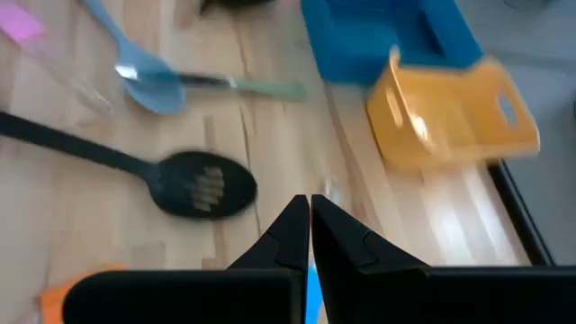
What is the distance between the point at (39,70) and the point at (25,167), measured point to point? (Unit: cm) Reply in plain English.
It comes to 10.6 centimeters.
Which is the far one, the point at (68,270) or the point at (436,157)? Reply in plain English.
The point at (436,157) lies farther out.
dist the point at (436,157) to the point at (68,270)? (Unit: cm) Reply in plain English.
About 35.0 centimeters, straight-line.
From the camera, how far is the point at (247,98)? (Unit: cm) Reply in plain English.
Depth: 35.7 centimeters.
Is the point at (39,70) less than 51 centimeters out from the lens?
yes
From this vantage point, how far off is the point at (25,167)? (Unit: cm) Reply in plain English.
About 25.6 centimeters from the camera.
